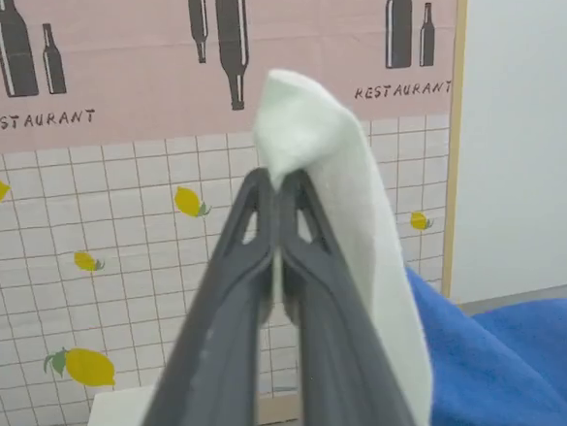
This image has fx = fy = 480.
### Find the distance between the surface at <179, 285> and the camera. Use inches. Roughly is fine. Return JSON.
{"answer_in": 33}

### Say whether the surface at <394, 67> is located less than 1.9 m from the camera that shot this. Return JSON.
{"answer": true}

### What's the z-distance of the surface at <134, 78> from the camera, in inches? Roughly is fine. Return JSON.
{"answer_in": 27}

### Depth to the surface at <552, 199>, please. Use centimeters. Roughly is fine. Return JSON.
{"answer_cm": 117}

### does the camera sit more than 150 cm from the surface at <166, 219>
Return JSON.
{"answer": false}

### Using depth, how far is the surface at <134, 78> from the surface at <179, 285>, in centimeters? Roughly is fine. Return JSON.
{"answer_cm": 37}

